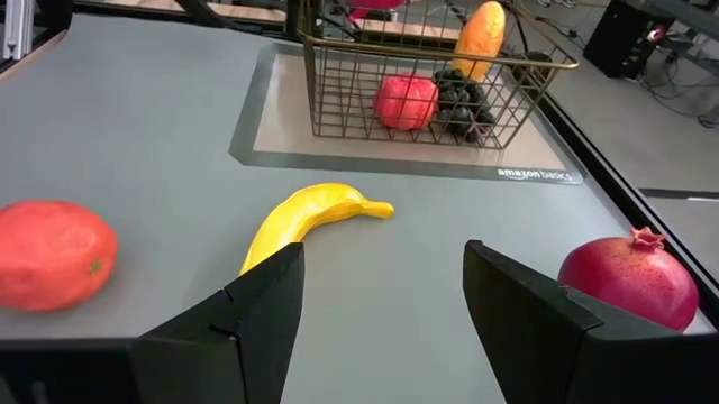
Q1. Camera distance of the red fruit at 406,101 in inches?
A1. about 16.0 in

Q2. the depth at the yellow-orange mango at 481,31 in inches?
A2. about 18.1 in

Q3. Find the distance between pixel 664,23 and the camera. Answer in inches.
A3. about 102.4 in

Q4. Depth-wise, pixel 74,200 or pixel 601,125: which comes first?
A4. pixel 74,200

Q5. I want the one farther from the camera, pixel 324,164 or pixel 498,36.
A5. pixel 498,36

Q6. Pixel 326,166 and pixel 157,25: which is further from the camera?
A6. pixel 157,25

